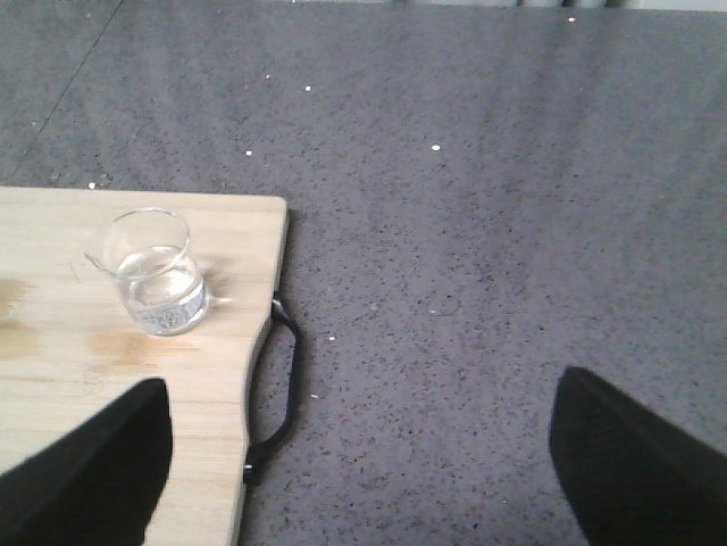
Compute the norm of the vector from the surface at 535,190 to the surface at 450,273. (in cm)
approximately 11.1 centimeters
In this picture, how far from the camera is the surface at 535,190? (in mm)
approximately 435 millimeters
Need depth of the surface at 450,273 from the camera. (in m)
approximately 0.382 meters
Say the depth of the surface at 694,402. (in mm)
approximately 325 millimeters
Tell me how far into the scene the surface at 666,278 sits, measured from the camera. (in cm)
approximately 38.3 centimeters
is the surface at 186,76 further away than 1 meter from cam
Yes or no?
no
